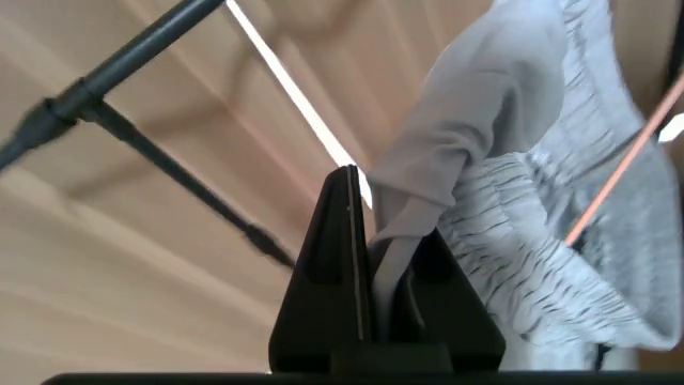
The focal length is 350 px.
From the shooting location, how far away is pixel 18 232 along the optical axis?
59.8 cm

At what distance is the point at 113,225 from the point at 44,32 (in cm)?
31.9

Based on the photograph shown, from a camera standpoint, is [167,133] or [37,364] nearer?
[167,133]

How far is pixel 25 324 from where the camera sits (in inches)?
28.51

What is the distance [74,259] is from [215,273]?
0.27 metres

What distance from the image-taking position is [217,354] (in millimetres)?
1043

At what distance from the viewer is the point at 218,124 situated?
616mm

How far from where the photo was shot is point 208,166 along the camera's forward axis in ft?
2.01

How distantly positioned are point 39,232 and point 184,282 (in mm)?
289

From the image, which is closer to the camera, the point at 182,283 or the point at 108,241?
the point at 108,241

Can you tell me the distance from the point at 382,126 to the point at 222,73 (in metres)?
0.34

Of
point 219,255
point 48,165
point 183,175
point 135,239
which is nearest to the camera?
point 183,175

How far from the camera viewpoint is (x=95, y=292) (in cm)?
73.9

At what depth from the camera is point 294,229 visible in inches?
31.89

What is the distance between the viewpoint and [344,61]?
0.61m

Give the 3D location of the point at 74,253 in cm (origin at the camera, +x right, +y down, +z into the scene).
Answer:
(-51.3, 12.2, 67.0)

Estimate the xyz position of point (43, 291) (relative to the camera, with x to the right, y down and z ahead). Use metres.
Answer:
(-0.584, 0.198, 0.683)

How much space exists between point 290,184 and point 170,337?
0.54 meters

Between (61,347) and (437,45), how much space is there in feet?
3.47

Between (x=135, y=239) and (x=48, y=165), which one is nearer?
(x=48, y=165)

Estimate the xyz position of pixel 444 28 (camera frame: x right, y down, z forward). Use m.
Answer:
(0.190, -0.296, 0.631)

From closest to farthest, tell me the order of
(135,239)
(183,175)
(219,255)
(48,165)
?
1. (183,175)
2. (48,165)
3. (135,239)
4. (219,255)

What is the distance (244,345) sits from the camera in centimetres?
108.1
